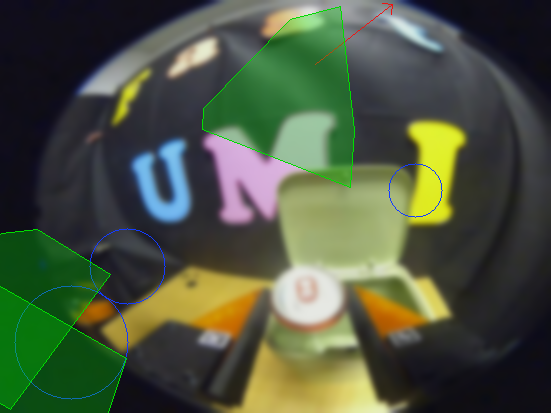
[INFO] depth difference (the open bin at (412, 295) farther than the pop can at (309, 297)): 0.06m.
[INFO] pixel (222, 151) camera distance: 0.46m.
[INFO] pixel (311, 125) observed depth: 0.37m.
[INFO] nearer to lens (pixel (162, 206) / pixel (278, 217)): Pixel (278, 217).
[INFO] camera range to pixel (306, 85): 0.34m.
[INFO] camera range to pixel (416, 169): 0.32m.
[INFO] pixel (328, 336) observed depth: 0.31m.
